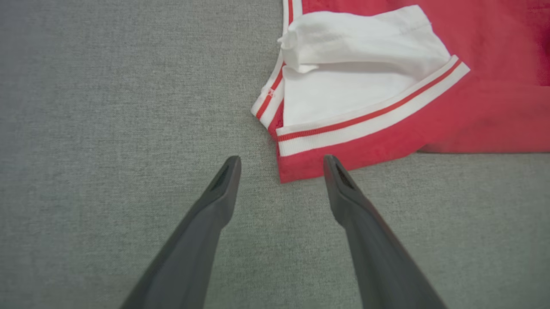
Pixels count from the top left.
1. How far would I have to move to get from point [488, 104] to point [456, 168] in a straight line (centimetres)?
6.3 cm
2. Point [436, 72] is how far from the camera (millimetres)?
151 mm
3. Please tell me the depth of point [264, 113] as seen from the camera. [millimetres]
139 mm
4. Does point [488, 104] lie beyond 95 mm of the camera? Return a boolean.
true
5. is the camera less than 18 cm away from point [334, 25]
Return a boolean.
true
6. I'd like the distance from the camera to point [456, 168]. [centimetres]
15.6 cm
